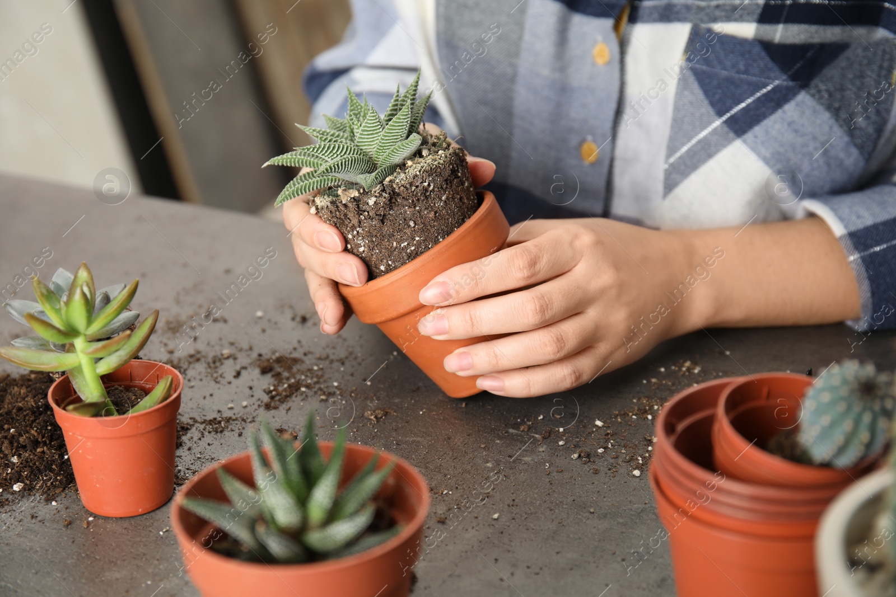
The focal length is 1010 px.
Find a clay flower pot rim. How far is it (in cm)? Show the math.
Position in the image: (310, 565)
Opposite edges: (172, 522), (425, 518)
Apparent size = √((425 - 172)² + (522 - 518)²) = 253 px
Real size ≈ 9.8 cm
Distance = focal length × real size / apparent size = 1010 × 9.8 / 253 = 39.1 cm
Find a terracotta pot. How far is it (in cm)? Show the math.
Position in the image: (409, 283)
Opposite edges: (400, 346), (488, 192)
Apparent size = √((488 - 400)² + (346 - 192)²) = 177 px
Real size ≈ 9.7 cm
Distance = focal length × real size / apparent size = 1010 × 9.7 / 177 = 55.4 cm
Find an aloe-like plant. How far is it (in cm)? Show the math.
Position in the image: (297, 504)
Opposite edges: (182, 504), (397, 525)
Apparent size = √((397 - 182)² + (525 - 504)²) = 216 px
Real size ≈ 8.5 cm
Distance = focal length × real size / apparent size = 1010 × 8.5 / 216 = 39.7 cm
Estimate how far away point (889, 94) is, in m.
0.659
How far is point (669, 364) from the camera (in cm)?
61.8
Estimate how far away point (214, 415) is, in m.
0.589
